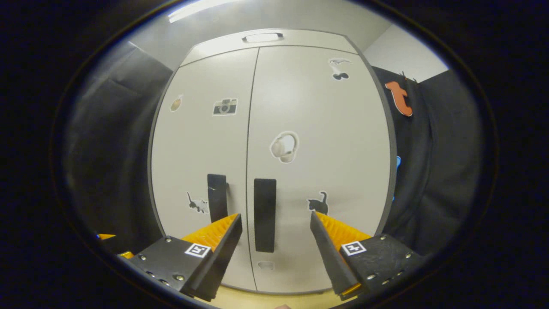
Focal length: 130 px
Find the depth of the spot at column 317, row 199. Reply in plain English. The camera is 21.0 centimeters from the spot at column 317, row 199.
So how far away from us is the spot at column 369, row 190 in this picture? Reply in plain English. 20.8 centimeters or so.
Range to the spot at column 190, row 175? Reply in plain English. 21.7 centimeters.
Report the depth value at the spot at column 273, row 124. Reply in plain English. Depth: 21.0 centimeters.
